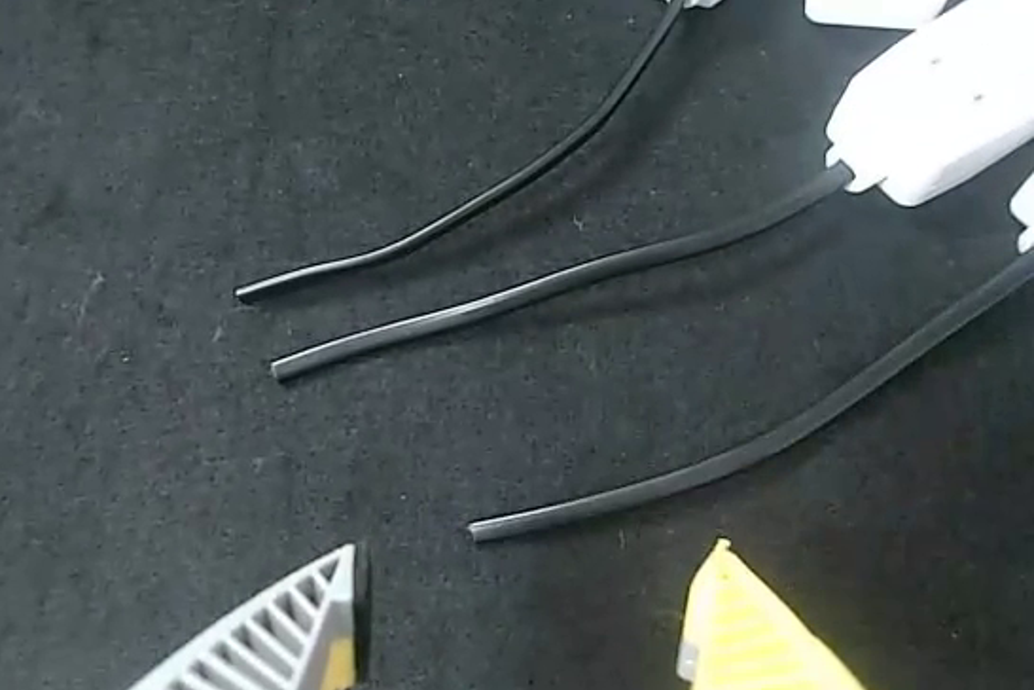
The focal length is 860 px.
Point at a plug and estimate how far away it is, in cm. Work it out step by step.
Pixel: (940, 107)
Edge pixels: (908, 36), (987, 165)
Apparent size = sqrt((987 - 908)^2 + (165 - 36)^2) = 151 px
Real size: about 3.2 cm
Depth = focal length * real size / apparent size = 860 * 3.2 / 151 = 18.2 cm
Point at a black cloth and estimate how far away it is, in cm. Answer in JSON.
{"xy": [72, 467], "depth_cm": 19.8}
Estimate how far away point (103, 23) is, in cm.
23.6
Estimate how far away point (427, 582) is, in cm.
18.0
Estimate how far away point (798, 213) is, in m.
0.19
